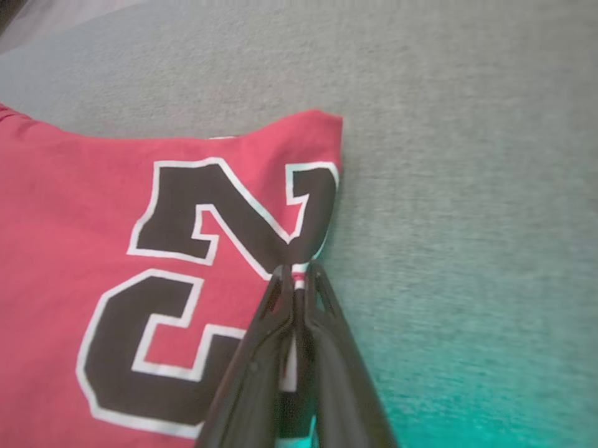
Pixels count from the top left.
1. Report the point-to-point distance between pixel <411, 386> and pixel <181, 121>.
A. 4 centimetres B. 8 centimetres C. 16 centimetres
C.
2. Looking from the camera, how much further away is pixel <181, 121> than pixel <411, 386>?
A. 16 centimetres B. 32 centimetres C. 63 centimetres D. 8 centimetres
D.
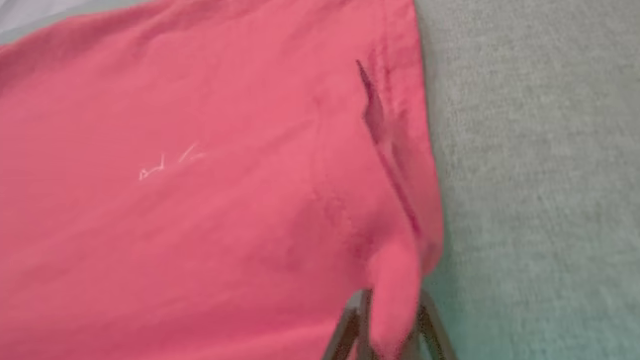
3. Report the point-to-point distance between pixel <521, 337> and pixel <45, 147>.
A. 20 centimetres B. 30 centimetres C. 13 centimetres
A.
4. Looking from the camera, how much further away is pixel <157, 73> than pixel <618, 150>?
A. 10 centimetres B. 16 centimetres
A.
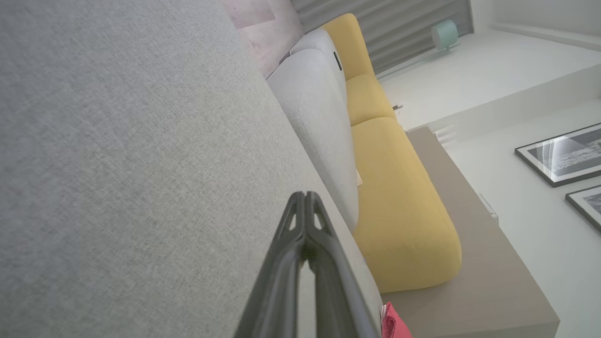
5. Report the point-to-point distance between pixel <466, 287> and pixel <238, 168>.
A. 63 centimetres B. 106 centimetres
B.
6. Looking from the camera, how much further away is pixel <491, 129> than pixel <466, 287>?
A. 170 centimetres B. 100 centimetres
B.
